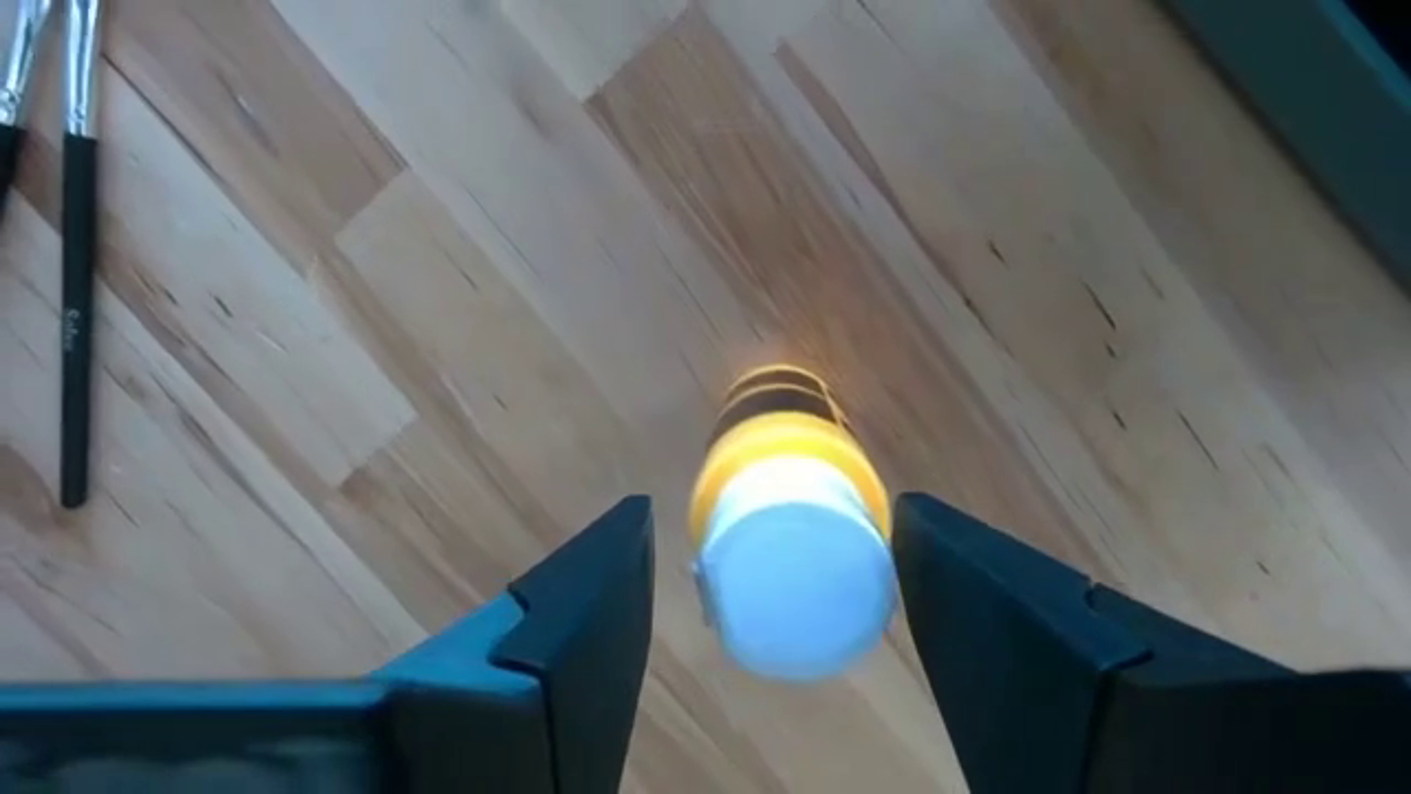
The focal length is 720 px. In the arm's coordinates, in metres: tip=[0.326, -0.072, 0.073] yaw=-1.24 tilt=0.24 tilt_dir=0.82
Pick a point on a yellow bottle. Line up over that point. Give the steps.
Yellow bottle: pixel (790, 530)
Going straight down, the gripper lands at: (789, 518)
Error right in the image ≈ 0.000 m
Error up in the image ≈ 0.004 m
Image right, in the arm's axes = (cos(yaw), sin(yaw)) = (cos(-1.24), sin(-1.24)) = (0.325, -0.946)
Image up, in the arm's axes = (-sin(yaw), cos(yaw)) = (0.946, 0.325)
Move = error right × image right + error up × image up = 0.000 × (0.325, -0.946) + 0.004 × (0.946, 0.325) = (0.004, 0.001) m
Goal = tip + move = (0.326, -0.072) + (0.004, 0.001) = (0.330, -0.071) m
Length of the move = √(0.004² + 0.001²) = 0.004 m
Lined up already (within 0.02 m)? 0.004 < 0.02, so yes
